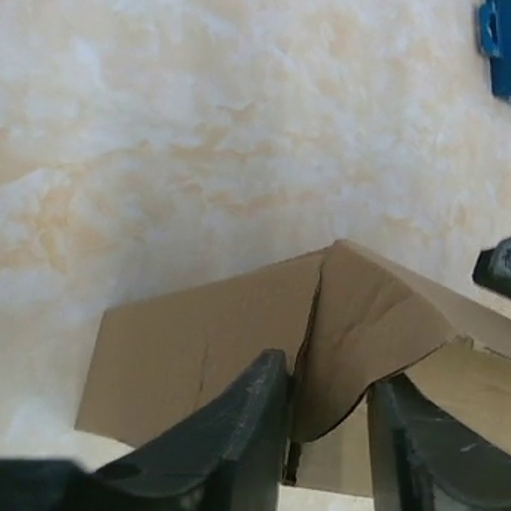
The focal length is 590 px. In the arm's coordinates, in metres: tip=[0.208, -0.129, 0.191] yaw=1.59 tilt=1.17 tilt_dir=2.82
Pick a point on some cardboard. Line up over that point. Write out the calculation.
Cardboard: pixel (356, 320)
Spot straight below the gripper: (321, 362)
Gap right in the image ≈ 0.002 m
Gap up in the image ≈ 0.010 m
Image right, in the arm's axes = (cos(yaw), sin(yaw)) = (cos(1.59), sin(1.59)) = (-0.019, 1.000)
Image up, in the arm's axes = (-sin(yaw), cos(yaw)) = (-1.000, -0.019)
Move = gap right · image right + gap up · image up = 0.002 · (-0.019, 1.000) + 0.010 · (-1.000, -0.019) = (-0.010, 0.002) m
New position = tip + move = (0.208, -0.129) + (-0.010, 0.002) = (0.198, -0.127) m
Length of the move = √((-0.010)² + 0.002²) = 0.010 m
Lined up before the move (within 0.02 m)? 0.010 < 0.02, so yes
